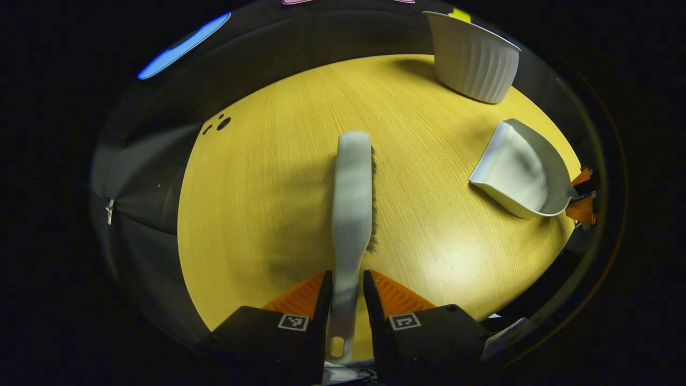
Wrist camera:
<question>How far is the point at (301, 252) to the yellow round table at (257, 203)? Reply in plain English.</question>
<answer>roughly 10.8 cm</answer>
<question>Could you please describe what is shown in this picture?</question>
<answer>A robotic gripper is positioned around the handle of a pale hand brush on a wooden table, with a dustpan and a ribbed bin to the right.</answer>
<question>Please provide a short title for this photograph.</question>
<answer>Cleaning Tools on a Table</answer>
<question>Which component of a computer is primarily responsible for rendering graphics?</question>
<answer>The graphics processing unit</answer>
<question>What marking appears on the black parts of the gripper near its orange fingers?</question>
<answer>Each side bears a small black-and-white square marker.</answer>
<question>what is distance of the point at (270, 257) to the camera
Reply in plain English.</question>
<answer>19.8 cm, roughly.</answer>
